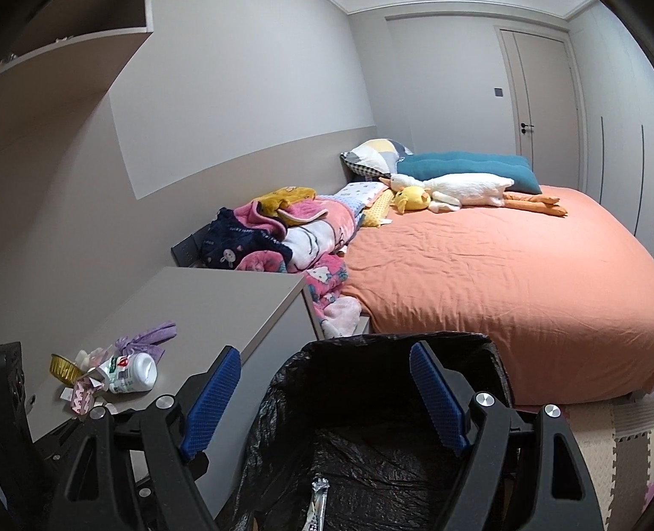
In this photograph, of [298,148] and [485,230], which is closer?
[485,230]

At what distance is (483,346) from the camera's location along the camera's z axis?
1.063 ft

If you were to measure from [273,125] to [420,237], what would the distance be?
84.5cm

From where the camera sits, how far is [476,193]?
4.076ft

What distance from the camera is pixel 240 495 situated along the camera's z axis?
0.210 metres

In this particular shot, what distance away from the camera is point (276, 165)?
3.703ft

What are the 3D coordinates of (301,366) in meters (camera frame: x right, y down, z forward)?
(-0.042, 0.167, 0.408)

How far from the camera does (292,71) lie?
1.184 m

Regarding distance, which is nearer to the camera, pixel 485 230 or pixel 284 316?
pixel 284 316

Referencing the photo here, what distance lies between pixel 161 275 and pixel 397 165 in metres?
1.674

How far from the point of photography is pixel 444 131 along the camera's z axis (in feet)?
7.487

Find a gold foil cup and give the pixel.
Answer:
(63, 367)

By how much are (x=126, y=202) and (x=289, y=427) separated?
67.5cm

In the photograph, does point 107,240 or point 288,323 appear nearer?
point 288,323

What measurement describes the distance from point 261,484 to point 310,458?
0.567ft

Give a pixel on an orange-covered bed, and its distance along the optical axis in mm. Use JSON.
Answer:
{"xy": [495, 269], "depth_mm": 787}

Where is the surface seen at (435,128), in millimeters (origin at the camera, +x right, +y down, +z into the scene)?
(1131, -1448, 2310)

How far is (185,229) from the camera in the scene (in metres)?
0.735

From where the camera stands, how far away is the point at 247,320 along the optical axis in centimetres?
37.2
